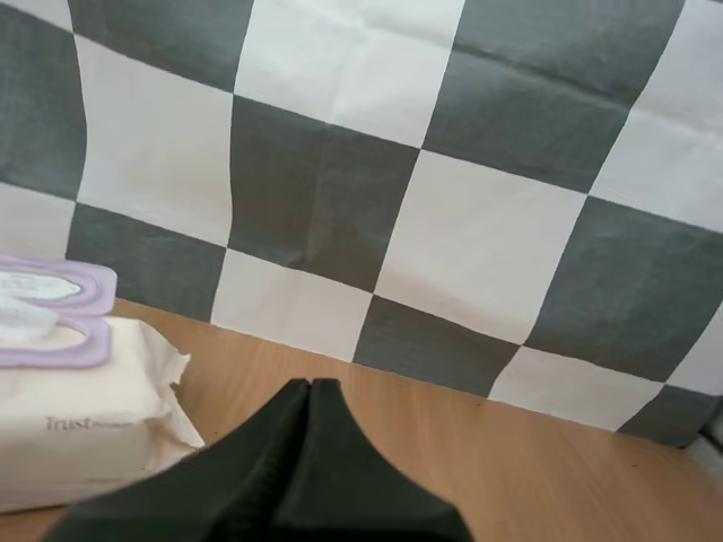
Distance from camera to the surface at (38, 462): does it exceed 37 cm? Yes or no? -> no
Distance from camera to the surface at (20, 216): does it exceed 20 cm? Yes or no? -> yes
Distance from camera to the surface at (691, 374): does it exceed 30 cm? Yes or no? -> yes
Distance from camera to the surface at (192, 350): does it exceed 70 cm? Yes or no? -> no
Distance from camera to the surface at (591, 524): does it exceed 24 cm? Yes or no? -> yes
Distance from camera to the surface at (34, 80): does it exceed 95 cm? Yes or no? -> no
